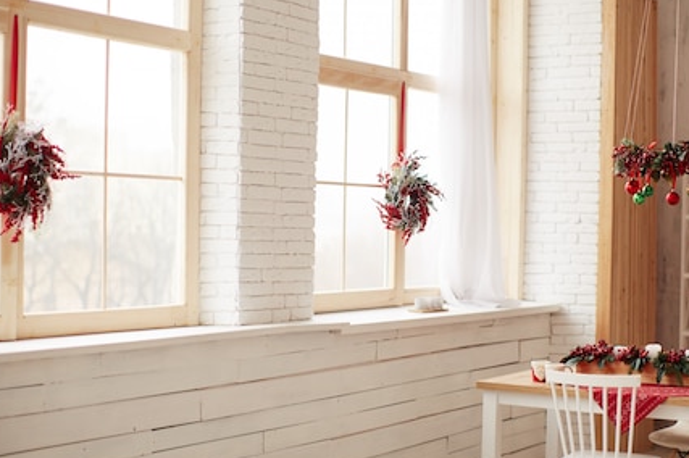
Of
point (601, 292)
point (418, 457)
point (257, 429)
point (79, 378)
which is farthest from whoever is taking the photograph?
point (601, 292)

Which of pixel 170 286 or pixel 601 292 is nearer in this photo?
pixel 170 286

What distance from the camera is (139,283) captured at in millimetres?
5898

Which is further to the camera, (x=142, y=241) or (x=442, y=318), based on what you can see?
(x=442, y=318)

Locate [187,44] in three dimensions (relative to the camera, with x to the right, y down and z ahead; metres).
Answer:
(-0.78, -0.92, 6.13)

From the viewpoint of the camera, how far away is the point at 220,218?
6.12 meters

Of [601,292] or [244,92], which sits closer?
[244,92]

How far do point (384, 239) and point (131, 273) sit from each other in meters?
2.26

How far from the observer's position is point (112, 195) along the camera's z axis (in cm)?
575

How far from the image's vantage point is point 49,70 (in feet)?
17.9

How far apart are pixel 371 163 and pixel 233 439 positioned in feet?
7.77

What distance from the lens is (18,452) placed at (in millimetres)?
4823

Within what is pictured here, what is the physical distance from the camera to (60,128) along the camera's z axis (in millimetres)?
5489

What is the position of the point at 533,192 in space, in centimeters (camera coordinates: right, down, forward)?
(138, -27, 886)

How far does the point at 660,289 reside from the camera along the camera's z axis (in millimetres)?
9494

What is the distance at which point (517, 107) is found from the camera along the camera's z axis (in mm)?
8825

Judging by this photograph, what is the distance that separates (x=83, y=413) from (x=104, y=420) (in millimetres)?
120

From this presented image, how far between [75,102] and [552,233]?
4269 mm

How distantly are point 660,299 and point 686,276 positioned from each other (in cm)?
48

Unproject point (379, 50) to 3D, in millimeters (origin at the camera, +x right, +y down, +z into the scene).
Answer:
(224, -1123, 7713)

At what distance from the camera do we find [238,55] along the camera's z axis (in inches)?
239

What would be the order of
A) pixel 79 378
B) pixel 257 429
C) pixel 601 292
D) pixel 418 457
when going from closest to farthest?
1. pixel 79 378
2. pixel 257 429
3. pixel 418 457
4. pixel 601 292

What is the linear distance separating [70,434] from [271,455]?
4.38 ft
